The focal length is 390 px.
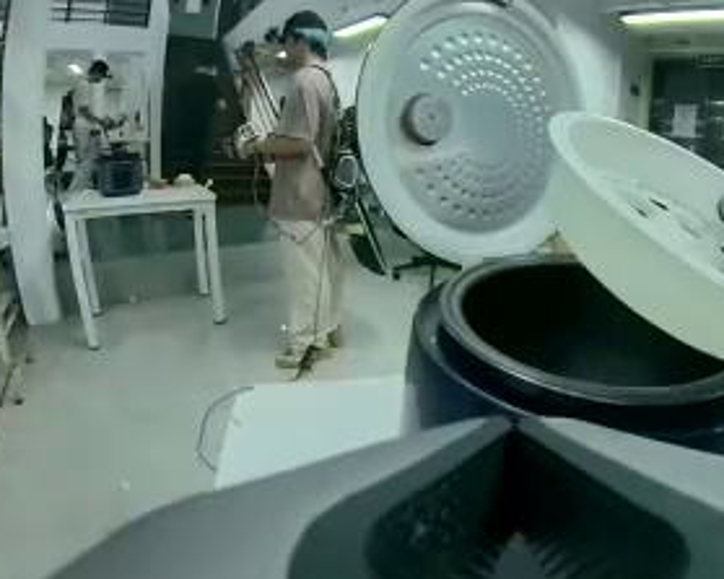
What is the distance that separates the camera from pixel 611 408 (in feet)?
0.500

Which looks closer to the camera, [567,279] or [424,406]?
[424,406]

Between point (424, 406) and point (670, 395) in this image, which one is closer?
point (670, 395)

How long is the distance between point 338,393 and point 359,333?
1.773 metres

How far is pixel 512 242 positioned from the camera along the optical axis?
1.209 ft

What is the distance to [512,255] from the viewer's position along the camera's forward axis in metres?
0.354

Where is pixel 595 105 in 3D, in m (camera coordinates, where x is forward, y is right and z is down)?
(3.190, 2.284, -1.884)

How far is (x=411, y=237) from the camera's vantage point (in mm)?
322

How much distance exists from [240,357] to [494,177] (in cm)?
195.8

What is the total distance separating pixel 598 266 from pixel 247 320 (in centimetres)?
249.4

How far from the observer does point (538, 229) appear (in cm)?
37.5

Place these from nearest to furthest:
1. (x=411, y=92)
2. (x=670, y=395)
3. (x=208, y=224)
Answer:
(x=670, y=395) → (x=411, y=92) → (x=208, y=224)

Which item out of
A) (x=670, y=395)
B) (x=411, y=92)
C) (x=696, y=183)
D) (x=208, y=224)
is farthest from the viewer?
(x=208, y=224)

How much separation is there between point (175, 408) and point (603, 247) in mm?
1887

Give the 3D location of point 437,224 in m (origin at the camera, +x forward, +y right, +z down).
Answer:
(0.338, 0.064, -0.056)

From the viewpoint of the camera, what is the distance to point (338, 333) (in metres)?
2.176

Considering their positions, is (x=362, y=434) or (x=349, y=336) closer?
(x=362, y=434)

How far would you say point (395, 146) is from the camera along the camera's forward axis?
0.311 metres

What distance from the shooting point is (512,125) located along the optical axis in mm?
344

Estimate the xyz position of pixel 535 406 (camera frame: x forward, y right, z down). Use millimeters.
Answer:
(174, 79, 59)

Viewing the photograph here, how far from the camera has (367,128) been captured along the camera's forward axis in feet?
0.950

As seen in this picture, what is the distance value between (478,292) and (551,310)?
0.261 ft

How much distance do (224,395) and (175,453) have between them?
14.50 inches
